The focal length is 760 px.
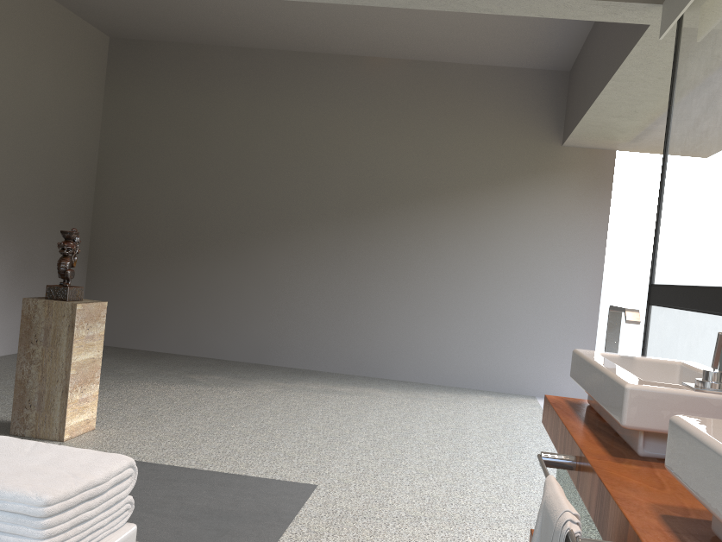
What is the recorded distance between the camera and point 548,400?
2.14 meters

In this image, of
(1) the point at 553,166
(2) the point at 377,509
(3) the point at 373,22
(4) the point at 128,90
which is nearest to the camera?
(2) the point at 377,509

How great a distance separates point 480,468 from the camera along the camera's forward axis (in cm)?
414

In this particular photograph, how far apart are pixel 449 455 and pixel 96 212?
4.75 meters

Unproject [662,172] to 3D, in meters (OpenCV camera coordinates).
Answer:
(1.33, -0.44, 3.35)

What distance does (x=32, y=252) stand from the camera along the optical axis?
6629 millimetres

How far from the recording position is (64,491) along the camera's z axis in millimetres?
1223

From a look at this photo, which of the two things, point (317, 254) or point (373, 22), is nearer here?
point (373, 22)

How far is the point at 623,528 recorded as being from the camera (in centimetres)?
110

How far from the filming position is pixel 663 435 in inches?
59.8

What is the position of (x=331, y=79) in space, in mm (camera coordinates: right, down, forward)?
(-276, -1807, 7274)

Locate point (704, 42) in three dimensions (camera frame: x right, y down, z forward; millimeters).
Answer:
(3125, -2077, 6893)

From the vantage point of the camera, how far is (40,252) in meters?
6.76

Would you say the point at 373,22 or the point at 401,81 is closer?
the point at 373,22

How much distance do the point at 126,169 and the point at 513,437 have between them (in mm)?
4635

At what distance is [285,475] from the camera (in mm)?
3656

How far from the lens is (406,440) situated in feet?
15.2

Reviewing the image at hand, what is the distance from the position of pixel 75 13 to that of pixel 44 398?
4.31 meters

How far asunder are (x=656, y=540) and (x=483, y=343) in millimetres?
6114

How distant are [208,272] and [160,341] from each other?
32.6 inches

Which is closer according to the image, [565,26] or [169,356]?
[565,26]

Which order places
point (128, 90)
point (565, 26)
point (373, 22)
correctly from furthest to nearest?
point (128, 90), point (373, 22), point (565, 26)

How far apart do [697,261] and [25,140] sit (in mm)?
5203
